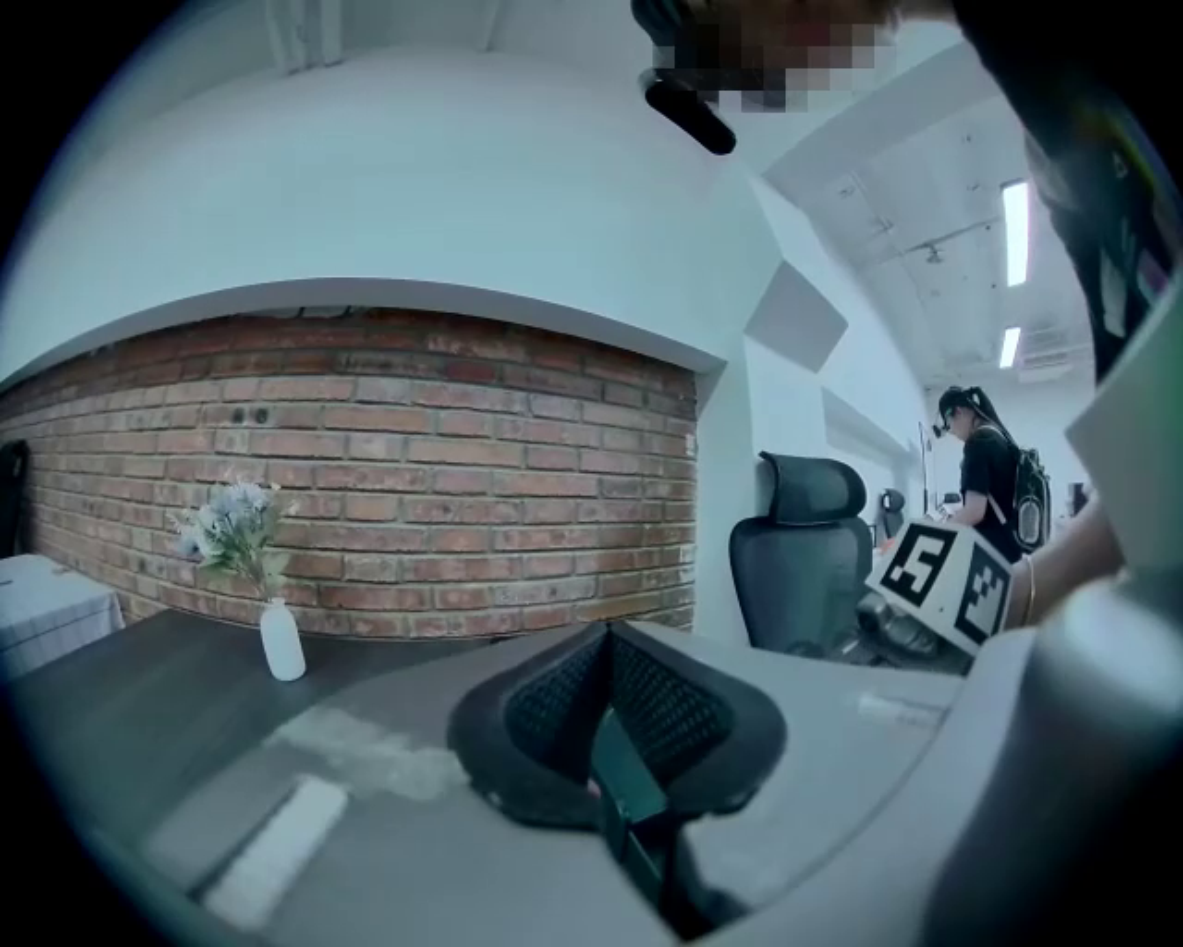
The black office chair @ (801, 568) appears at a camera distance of 48.7 centimetres.
